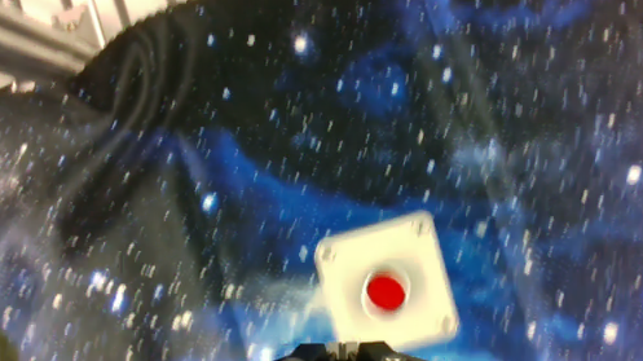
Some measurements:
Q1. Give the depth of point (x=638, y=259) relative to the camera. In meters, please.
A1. about 0.417 meters

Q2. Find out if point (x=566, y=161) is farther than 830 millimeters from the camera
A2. nope

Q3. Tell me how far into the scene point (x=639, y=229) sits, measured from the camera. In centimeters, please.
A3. about 41.7 centimeters

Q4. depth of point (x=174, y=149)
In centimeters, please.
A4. about 45.7 centimeters

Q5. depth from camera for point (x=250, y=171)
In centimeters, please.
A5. about 45.1 centimeters

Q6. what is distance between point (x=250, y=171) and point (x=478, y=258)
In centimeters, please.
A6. about 18.5 centimeters

